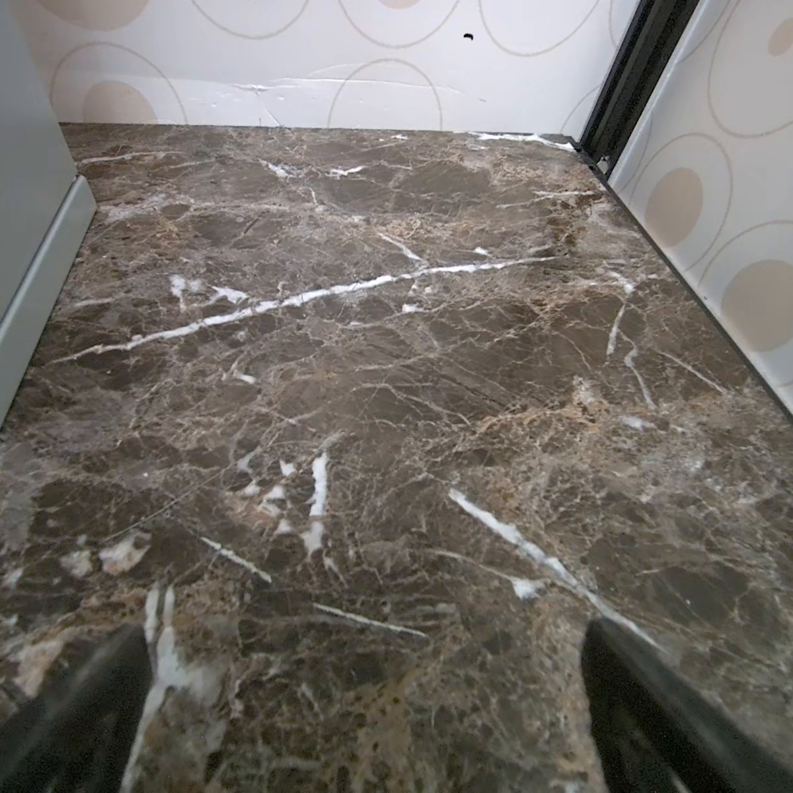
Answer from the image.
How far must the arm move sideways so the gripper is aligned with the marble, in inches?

0.5 inches to the right.

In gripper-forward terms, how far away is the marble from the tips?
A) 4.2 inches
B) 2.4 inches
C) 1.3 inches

A

